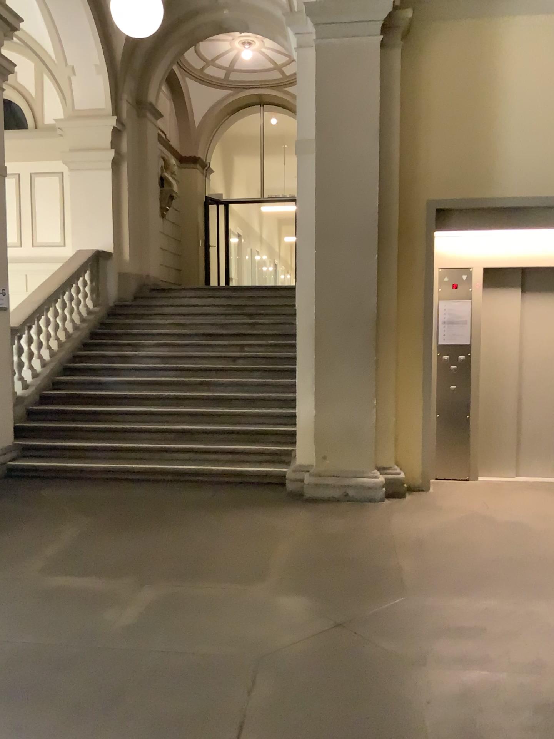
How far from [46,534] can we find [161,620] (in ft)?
5.35

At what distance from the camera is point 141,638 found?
9.99ft

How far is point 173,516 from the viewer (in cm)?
488

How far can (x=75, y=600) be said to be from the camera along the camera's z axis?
11.3 feet

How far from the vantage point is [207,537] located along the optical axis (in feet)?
14.6

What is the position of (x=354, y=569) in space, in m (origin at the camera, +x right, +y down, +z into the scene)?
(0.50, 1.31, 3.88)

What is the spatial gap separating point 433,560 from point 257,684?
5.70 ft

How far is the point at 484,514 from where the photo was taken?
16.2 feet

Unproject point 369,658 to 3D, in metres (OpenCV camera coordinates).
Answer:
(0.43, 1.38, 2.86)

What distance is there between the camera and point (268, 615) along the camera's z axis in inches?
129

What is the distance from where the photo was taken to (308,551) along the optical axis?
13.7ft

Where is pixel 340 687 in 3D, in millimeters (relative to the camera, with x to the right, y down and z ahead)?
(277, 1395, 2637)

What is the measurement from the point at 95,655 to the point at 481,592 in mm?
2135

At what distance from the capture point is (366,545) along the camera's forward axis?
14.0 feet

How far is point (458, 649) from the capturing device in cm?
293
